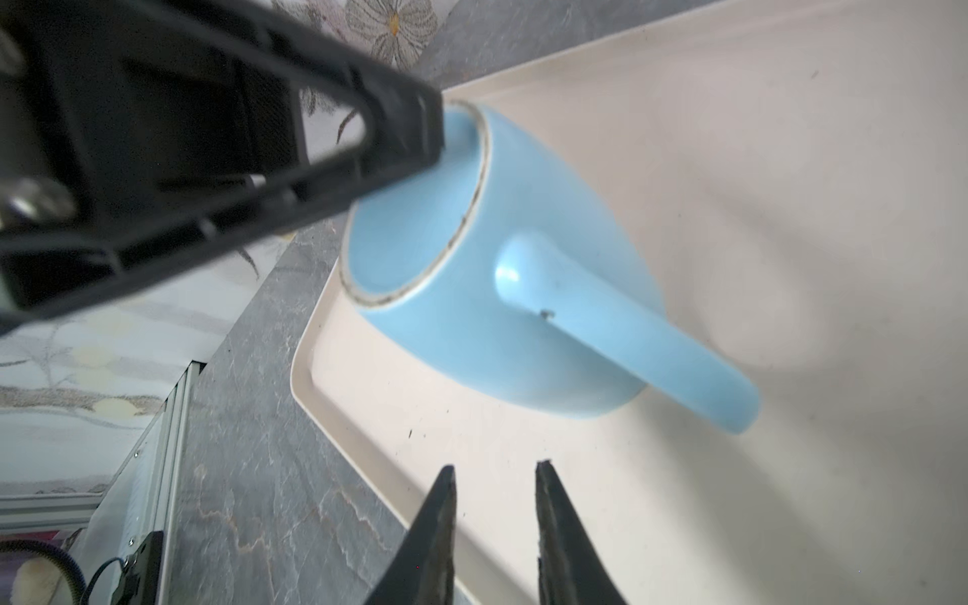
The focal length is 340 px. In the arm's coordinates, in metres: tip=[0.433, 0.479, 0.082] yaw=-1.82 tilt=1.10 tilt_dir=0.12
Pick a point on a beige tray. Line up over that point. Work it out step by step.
Beige tray: at (761, 127)
Where the gripper would land: (579, 487)
Error right in the image ≈ 0.100 m
Error up in the image ≈ 0.121 m
Image right, in the arm's axes = (cos(yaw), sin(yaw)) = (cos(-1.82), sin(-1.82)) = (-0.247, -0.969)
Image up, in the arm's axes = (-sin(yaw), cos(yaw)) = (0.969, -0.247)
Move = error right × image right + error up × image up = 0.100 × (-0.247, -0.969) + 0.121 × (0.969, -0.247) = (0.093, -0.127) m
New position = tip + move = (0.433, 0.479) + (0.093, -0.127) = (0.526, 0.352) m
Distance to move = √(0.093² + (-0.127)²) = 0.157 m
Lined up before the move (within 0.02 m)? 0.157 ≥ 0.02, so no
